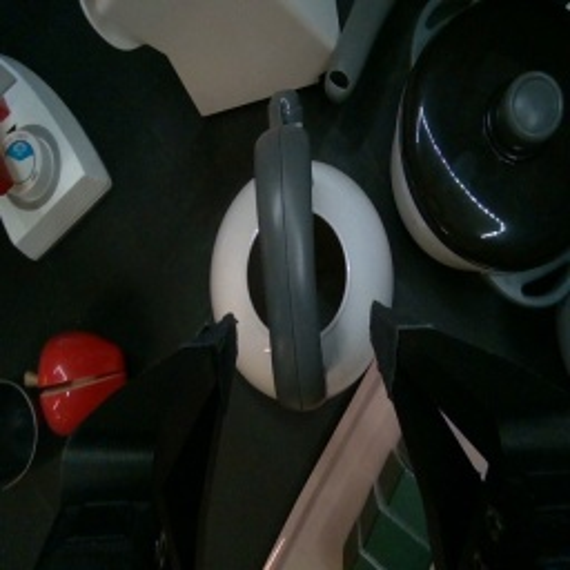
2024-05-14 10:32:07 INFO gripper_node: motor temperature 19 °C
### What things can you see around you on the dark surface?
I can see a white kettle with a grey handle, a pot with a black lid, a red apple-shaped object, a pink tray, a dark round object and some white and grey items.

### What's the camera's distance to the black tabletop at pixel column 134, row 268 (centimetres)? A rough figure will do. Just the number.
26

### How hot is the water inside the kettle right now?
I can't tell from the photo how hot any water in the kettle is, or even whether there is any.

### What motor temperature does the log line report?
19 °C

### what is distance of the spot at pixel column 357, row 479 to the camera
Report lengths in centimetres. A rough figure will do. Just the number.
23

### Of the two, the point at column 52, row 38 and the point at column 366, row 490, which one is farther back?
point at column 52, row 38

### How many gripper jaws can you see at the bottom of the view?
Two jaws

